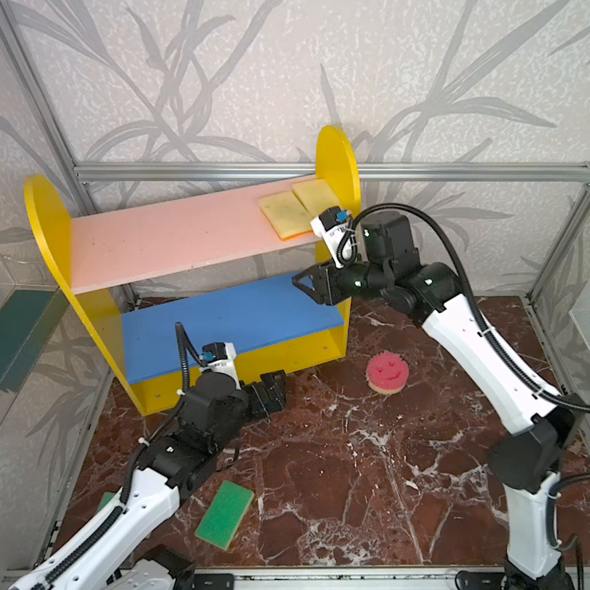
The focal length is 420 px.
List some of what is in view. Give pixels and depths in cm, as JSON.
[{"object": "aluminium enclosure frame", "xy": [147, 172], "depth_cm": 95.4}, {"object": "dark green scouring pad", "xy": [17, 340], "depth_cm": 65.2}, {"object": "green sponge", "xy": [218, 525], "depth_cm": 81.9}]
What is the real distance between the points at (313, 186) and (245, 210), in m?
0.145
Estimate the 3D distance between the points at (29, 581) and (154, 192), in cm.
84.7
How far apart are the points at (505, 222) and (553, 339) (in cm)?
36.4
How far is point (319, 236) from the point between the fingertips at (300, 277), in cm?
10.1
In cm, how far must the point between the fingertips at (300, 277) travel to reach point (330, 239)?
11.0
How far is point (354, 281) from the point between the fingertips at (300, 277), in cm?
13.4
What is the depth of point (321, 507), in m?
0.861
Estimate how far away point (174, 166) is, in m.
0.961
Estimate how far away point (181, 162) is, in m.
0.967
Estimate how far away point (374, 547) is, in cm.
80.9
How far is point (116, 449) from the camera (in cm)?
93.7
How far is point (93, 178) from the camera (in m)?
0.959
